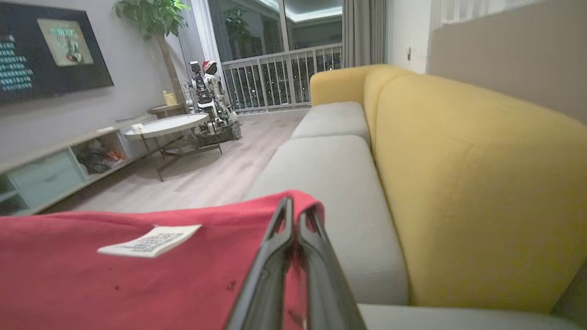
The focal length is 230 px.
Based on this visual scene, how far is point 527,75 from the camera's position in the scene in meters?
0.626

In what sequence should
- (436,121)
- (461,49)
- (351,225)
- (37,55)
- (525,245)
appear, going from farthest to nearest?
(37,55)
(461,49)
(351,225)
(436,121)
(525,245)

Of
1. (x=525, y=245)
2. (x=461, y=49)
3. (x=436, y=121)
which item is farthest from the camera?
(x=461, y=49)

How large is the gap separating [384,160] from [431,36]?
36.15 inches

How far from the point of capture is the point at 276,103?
4.034 meters

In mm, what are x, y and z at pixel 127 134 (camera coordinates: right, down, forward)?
(-1418, -264, 1986)

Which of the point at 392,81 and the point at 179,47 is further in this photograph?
the point at 179,47

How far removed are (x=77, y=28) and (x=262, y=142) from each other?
79.59 inches

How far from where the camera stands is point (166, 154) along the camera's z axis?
2597 mm

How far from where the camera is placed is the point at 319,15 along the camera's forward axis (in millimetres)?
3466

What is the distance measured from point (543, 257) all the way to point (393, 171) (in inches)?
19.06

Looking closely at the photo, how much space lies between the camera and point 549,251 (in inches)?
15.93

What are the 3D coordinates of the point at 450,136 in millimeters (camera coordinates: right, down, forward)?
(318, -58, 473)

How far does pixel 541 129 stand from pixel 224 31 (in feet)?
14.121

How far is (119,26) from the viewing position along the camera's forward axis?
102.70 inches

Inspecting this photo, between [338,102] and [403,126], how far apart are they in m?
1.983

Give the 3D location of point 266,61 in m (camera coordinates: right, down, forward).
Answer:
(-0.430, -1.628, 3.811)

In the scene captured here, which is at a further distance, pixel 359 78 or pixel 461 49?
pixel 359 78

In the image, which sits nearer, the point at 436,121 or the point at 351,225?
the point at 436,121

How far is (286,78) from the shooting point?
12.602 feet

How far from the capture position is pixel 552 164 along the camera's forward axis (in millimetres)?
361

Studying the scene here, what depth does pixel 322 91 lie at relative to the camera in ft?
8.812

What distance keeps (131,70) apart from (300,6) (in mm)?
2425
